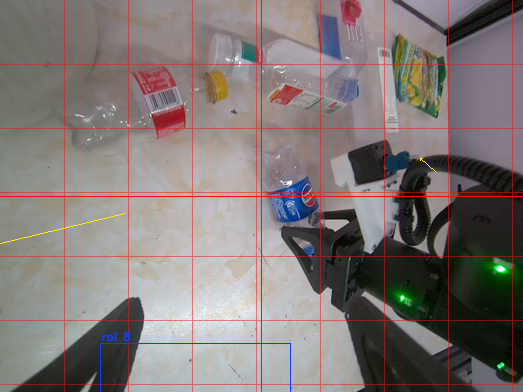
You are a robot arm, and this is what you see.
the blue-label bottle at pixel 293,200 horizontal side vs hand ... right
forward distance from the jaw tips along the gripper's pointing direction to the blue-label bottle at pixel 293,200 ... 16.8 cm
